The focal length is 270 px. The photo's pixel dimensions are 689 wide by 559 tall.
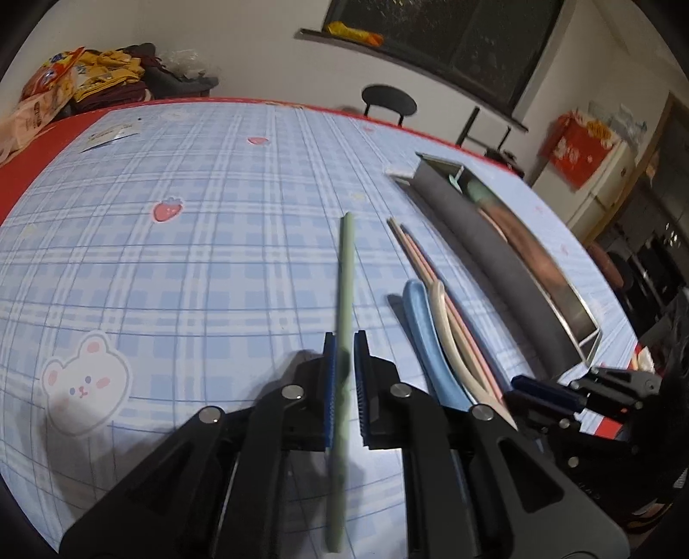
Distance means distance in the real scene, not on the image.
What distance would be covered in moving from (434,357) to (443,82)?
57.62 inches

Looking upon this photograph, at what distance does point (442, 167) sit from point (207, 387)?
33.8cm

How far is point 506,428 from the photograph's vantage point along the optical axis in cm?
5.4

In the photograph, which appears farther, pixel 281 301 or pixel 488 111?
pixel 488 111

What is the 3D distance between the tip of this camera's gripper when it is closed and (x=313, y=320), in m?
0.03

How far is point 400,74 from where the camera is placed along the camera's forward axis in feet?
3.24

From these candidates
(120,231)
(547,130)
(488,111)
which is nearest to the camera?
(120,231)

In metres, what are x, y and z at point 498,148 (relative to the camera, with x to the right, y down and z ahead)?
(1.040, -0.865, 1.418)

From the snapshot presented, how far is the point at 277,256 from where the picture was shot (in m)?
0.17

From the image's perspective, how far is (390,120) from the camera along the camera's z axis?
1.14m

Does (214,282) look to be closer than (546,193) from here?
Yes

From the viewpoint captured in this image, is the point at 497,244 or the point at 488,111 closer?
the point at 497,244

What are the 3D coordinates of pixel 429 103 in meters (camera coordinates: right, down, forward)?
(0.446, -0.914, 1.136)

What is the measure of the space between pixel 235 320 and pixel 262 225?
0.265ft

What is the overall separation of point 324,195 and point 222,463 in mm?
219

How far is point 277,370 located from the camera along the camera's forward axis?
122mm

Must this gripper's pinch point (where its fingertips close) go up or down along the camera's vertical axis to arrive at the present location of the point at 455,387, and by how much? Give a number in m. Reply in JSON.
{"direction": "down", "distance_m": 0.030}

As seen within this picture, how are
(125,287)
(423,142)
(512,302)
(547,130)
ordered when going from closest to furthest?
(125,287)
(512,302)
(423,142)
(547,130)

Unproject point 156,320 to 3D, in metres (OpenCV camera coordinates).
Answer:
(-0.101, 0.024, 0.115)

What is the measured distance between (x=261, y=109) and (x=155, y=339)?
15.99 inches

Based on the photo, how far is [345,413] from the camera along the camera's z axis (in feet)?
0.39

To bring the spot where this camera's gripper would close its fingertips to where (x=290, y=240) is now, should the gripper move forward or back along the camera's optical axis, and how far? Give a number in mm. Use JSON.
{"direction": "forward", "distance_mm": 53}

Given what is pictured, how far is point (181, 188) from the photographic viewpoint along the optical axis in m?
0.19

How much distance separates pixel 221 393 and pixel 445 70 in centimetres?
167.5

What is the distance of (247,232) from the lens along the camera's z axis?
0.577 ft

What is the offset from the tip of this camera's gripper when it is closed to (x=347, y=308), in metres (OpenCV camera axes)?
(0.002, -0.016, 0.029)

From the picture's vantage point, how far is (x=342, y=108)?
42.89 inches
